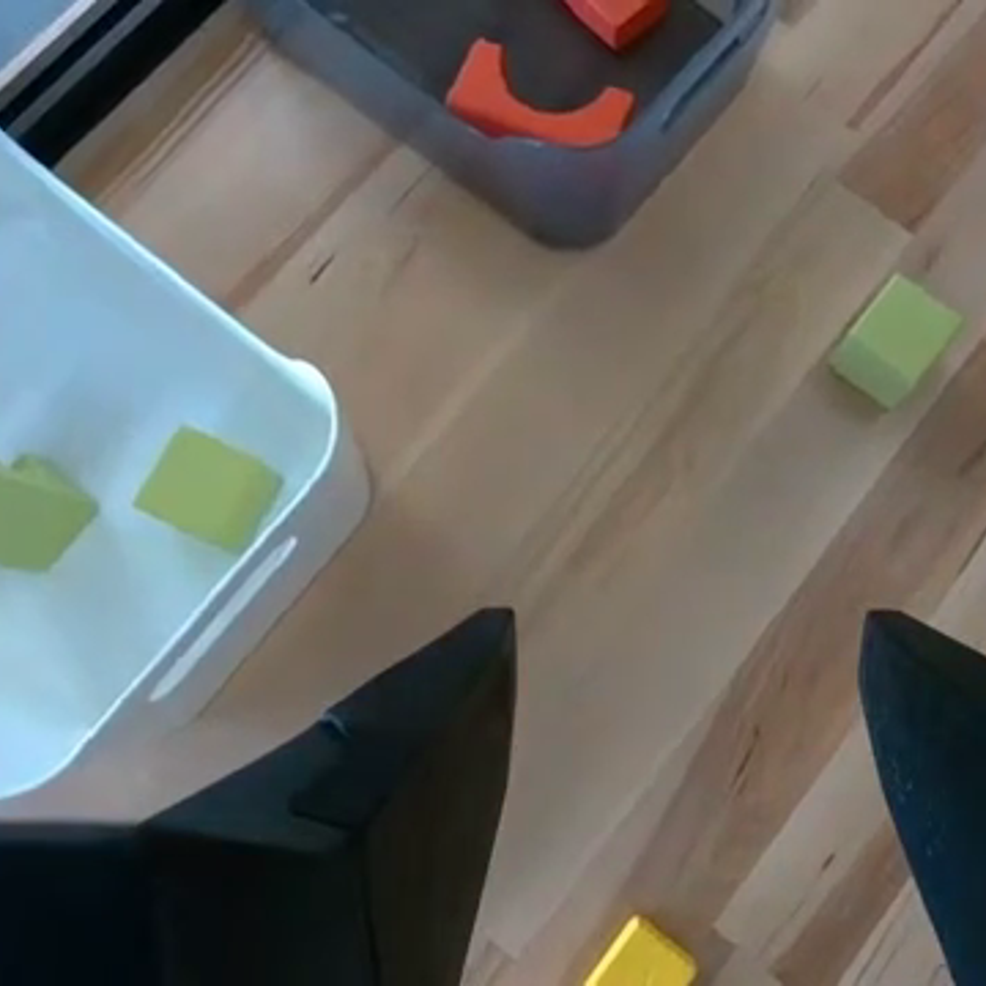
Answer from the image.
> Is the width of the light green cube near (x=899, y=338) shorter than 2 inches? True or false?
True.
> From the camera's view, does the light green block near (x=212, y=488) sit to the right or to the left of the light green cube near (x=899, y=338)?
Left.
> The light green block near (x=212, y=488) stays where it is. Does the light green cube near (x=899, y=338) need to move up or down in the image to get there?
Down.
